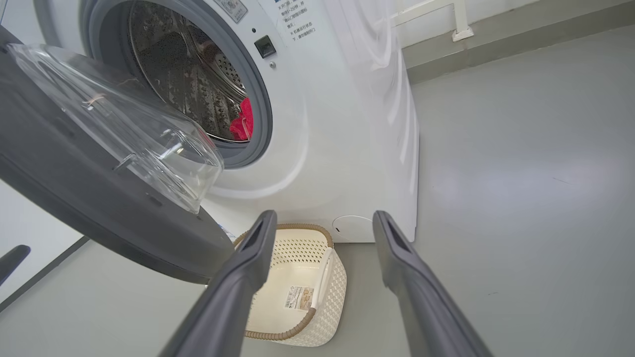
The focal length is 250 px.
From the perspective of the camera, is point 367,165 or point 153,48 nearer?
point 367,165

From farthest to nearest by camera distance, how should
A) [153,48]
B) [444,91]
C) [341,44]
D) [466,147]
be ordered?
[444,91] > [466,147] > [153,48] > [341,44]

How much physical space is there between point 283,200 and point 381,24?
399 mm

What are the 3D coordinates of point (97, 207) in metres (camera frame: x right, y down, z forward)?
(-0.162, 0.022, 0.176)

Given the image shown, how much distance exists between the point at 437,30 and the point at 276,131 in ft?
3.13

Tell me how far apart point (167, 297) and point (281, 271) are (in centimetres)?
45.2

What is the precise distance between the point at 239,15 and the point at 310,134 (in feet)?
0.58

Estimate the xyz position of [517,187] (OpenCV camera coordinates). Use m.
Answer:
(0.437, 0.021, 0.517)

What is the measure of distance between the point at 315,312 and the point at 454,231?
13.49 inches

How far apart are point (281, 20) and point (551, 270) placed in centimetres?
55.8

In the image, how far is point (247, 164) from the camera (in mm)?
509

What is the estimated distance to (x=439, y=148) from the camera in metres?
0.70

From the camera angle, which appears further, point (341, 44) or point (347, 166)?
point (347, 166)

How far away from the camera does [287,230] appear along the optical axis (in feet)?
1.89

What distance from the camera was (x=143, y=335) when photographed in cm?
72.1

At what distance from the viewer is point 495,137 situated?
636mm

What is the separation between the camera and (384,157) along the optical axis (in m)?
0.37

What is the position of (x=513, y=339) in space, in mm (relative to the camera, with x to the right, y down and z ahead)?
(302, 248, 357)

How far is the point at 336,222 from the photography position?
54.3 centimetres

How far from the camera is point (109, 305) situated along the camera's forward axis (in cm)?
91.0

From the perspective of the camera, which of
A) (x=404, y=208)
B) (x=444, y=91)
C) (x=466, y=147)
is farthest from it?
(x=444, y=91)

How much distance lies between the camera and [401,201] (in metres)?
0.44

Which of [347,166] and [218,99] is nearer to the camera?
[347,166]
